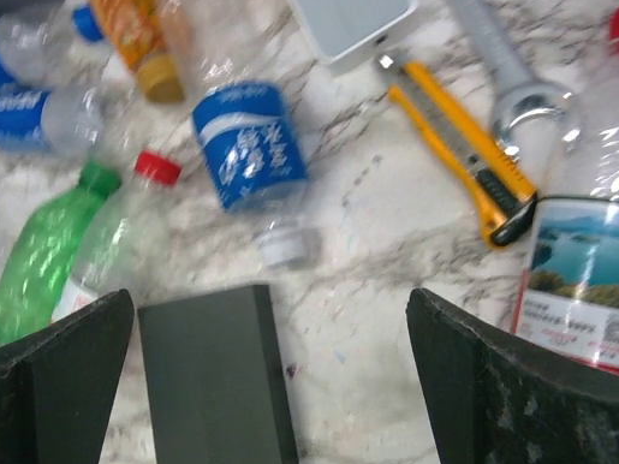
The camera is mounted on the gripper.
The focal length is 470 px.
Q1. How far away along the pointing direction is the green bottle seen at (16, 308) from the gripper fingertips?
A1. It's 10.7 centimeters.

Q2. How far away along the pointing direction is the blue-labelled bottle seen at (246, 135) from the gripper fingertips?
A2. It's 15.3 centimeters.

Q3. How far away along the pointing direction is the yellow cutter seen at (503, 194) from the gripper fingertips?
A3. It's 10.8 centimeters.

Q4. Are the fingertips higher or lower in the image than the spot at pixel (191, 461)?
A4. In the image, the fingertips appear higher than the spot at pixel (191, 461).

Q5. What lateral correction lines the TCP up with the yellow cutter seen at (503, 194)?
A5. Around 12.8 centimeters to the right.

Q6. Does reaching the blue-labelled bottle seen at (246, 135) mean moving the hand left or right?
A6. Left, no doubt.

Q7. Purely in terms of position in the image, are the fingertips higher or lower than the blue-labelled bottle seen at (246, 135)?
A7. In the image, the fingertips appear lower than the blue-labelled bottle seen at (246, 135).

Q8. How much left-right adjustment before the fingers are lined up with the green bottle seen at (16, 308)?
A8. It's 19.6 centimeters to the left.

